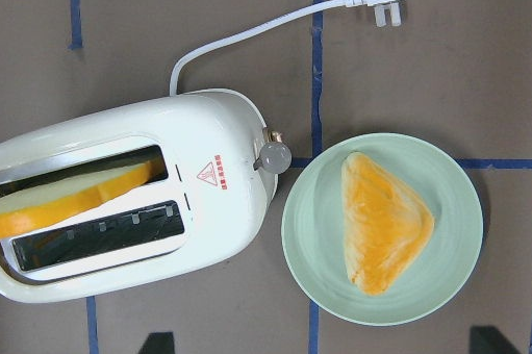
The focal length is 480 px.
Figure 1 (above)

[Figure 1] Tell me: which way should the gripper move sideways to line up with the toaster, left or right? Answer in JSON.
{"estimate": "left"}

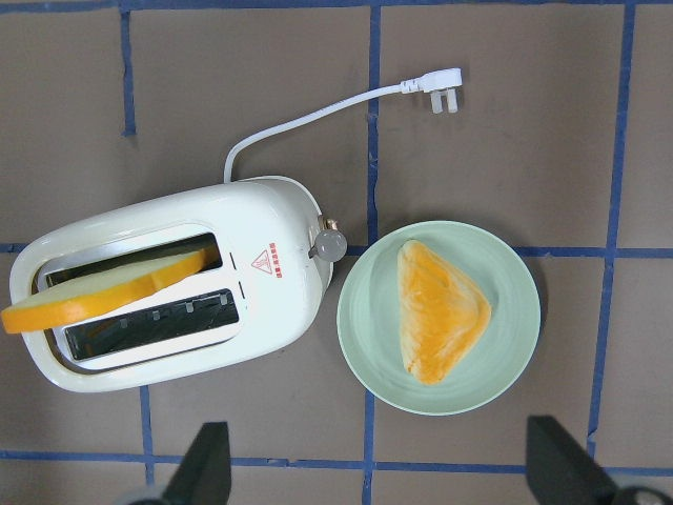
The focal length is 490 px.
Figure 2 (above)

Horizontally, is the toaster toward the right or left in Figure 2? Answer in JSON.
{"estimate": "left"}

